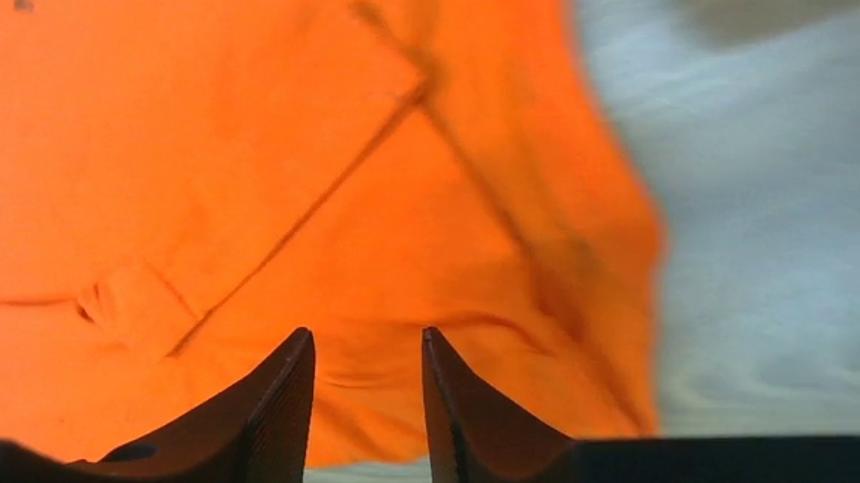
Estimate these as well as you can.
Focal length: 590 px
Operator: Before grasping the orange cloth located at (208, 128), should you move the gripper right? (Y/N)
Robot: N
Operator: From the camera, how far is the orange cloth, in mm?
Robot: about 229 mm
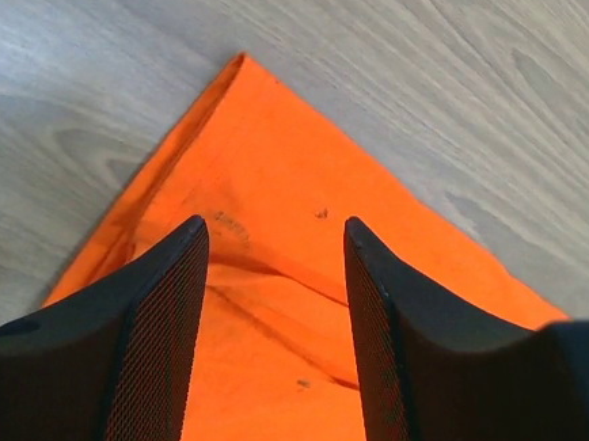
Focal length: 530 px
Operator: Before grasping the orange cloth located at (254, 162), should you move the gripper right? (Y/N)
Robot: N
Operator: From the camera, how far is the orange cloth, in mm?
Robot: about 248 mm
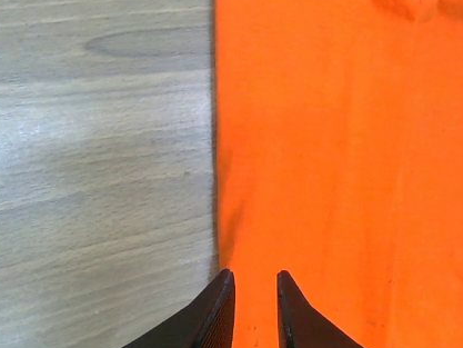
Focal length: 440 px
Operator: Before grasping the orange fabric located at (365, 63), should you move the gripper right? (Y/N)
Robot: Y
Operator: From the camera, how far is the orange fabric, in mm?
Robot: about 259 mm
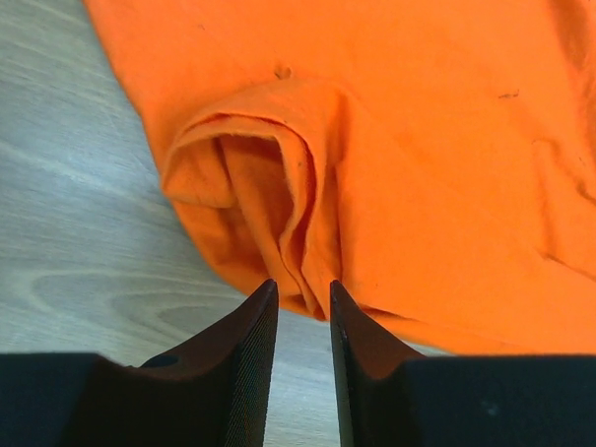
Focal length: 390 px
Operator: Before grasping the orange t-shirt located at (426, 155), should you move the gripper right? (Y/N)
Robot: Y
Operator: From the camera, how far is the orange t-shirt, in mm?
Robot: about 233 mm
